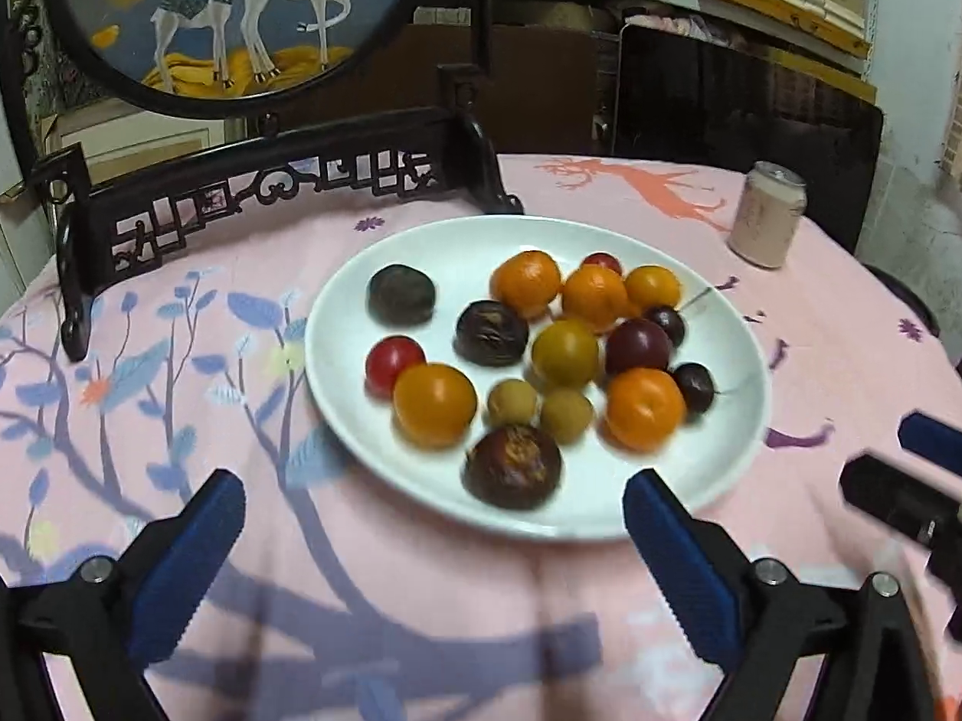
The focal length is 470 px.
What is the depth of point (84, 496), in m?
0.188
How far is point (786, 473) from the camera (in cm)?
19.8
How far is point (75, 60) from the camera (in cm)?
20.9
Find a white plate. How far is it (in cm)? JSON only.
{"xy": [701, 461], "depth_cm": 19.4}
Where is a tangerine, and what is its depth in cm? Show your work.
Pixel: (433, 396)
Edge pixels: (435, 363), (435, 448)
Size in pixels = 448 - 363 = 85 px
True size ≈ 3.7 cm
Depth = focal length · true size / size in pixels = 470 · 3.7 / 85 = 20.5 cm
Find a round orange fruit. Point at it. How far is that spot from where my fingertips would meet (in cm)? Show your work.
Where the fingertips would meet: at (431, 460), depth ≈ 13.1 cm
Round orange fruit: at (528, 282), depth ≈ 26.4 cm
Forward = object depth - fingertip depth = 26.4 - 13.1 = 13.3 cm
Right of the fingertips ≈ 5.5 cm
Down from the fingertips ≈ -6.7 cm
Total distance = √(forward² + right² + down²) = √(13.3² + 5.5² + (-6.7)²) = 15.9 cm
